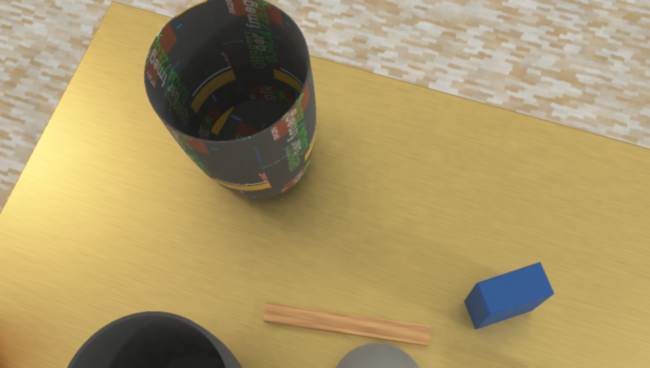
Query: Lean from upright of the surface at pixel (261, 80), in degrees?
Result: 7°.
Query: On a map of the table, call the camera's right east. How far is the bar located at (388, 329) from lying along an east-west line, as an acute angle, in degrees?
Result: 9°.
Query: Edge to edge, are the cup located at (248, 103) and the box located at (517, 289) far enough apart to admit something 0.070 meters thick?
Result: Yes.
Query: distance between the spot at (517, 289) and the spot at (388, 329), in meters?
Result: 0.091 meters.
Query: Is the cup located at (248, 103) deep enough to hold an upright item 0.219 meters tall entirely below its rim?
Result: No.
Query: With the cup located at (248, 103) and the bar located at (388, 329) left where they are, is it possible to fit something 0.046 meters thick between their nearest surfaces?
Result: Yes.
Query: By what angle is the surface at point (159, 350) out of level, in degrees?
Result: 80°.
